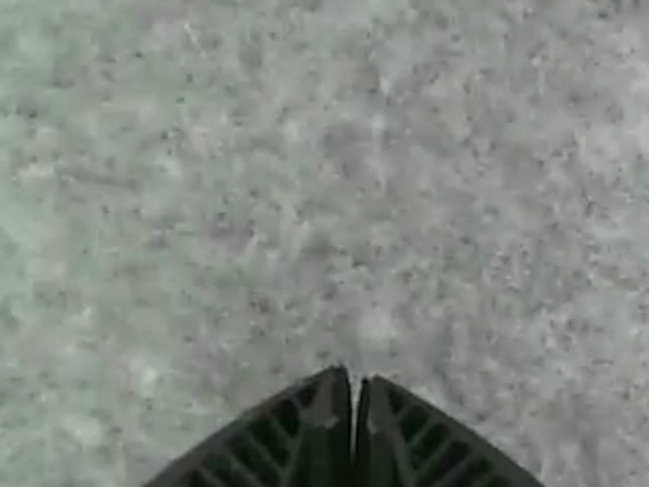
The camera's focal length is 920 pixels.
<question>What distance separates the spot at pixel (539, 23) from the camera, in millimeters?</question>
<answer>Depth: 141 mm.</answer>
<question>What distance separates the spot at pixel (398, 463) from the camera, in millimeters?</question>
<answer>Depth: 107 mm.</answer>
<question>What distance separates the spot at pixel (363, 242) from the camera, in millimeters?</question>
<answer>Depth: 137 mm.</answer>
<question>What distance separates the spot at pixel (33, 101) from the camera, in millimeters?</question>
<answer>Depth: 140 mm.</answer>
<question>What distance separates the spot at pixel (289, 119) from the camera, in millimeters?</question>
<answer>Depth: 139 mm.</answer>
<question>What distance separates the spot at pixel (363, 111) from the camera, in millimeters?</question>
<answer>Depth: 139 mm.</answer>
